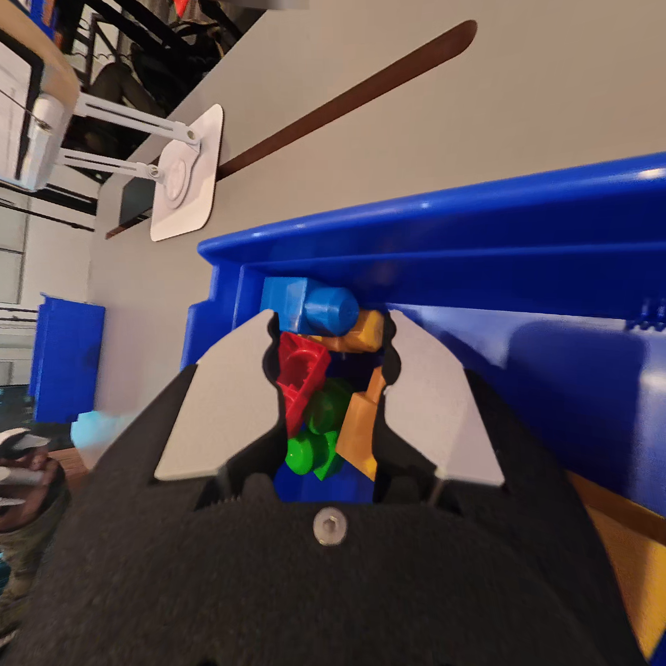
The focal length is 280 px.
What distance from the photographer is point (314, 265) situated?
0.138 meters

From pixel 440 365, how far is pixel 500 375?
0.235 ft

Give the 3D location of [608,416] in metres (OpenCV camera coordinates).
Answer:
(0.116, 0.035, 0.118)

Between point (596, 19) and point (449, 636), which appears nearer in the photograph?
point (449, 636)

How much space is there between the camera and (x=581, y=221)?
0.060m

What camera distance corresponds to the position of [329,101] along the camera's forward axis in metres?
0.244

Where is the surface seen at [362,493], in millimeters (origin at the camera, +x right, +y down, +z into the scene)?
(20, 109, 190)

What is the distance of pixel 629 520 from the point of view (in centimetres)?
9.5

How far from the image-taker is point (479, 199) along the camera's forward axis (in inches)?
2.49

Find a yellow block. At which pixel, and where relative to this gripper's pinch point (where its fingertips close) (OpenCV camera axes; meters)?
[360,425], offset (0.016, 0.061, 0.014)

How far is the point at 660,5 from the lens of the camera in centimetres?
11.9

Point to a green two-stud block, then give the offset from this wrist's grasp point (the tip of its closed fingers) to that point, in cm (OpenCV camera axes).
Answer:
[317,432], offset (-1.0, 7.0, 2.6)

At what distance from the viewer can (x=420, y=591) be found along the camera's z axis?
4.2 cm

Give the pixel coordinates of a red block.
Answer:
[302,371]

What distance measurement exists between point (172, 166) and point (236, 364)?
498mm

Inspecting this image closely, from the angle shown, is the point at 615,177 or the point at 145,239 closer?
the point at 615,177

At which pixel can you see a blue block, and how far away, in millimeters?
[310,306], 151 millimeters

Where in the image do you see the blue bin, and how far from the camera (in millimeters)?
(432, 223), 75 millimeters

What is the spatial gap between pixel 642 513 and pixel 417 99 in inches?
9.73

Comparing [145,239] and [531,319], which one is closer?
[531,319]

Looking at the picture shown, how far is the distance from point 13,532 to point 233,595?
2.342 ft

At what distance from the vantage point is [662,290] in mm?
83
